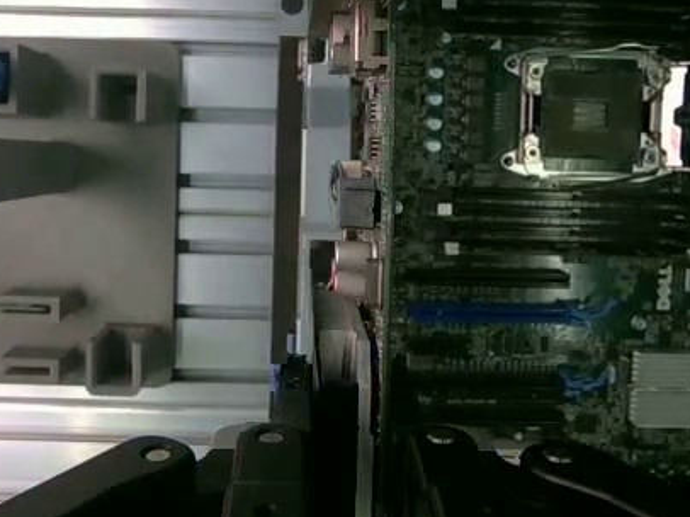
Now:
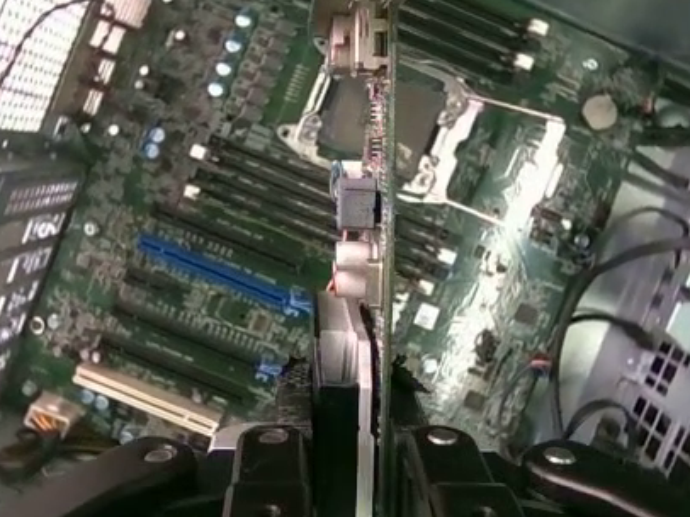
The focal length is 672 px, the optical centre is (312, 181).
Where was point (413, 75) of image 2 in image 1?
[606, 64]
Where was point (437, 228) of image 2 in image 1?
[677, 196]
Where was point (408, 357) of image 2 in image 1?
[689, 325]
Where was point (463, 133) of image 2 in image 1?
[676, 101]
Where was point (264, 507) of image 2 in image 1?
on the gripper
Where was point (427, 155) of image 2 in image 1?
[646, 133]
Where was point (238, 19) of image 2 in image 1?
[431, 73]
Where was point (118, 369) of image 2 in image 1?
hidden
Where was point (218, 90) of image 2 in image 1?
[436, 146]
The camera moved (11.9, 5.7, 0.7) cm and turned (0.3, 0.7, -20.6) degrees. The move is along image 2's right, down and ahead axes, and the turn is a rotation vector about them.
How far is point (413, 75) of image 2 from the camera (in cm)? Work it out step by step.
In image 1: (606, 64)
Lens distortion: small
Without the rotation = (606, 64) rotated by (-0.3, -0.7, 20.6) degrees = (618, 177)
Shift in x = 618 - 413 = 205 px
Pixels from centre = 618 - 312 = 306 px
Depth = (focal length × move right - pixels from centre × move ahead) / shift = (672 × 11.9 - 306 × 0.7) / 205 = (7996.8 - 214.2) / 205 = 7782.6 / 205 = 38.0 cm
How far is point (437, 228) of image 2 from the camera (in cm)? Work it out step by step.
In image 1: (677, 196)
Lens distortion: small
Without the rotation = (677, 196) rotated by (-0.3, -0.7, 20.6) degrees = (638, 325)
Shift in x = 638 - 437 = 201 px
Pixels from centre = 638 - 312 = 326 px
Depth = (focal length × move right - pixels from centre × move ahead) / shift = (672 × 11.9 - 326 × 0.7) / 201 = (7996.8 - 228.2) / 201 = 7768.6 / 201 = 38.6 cm
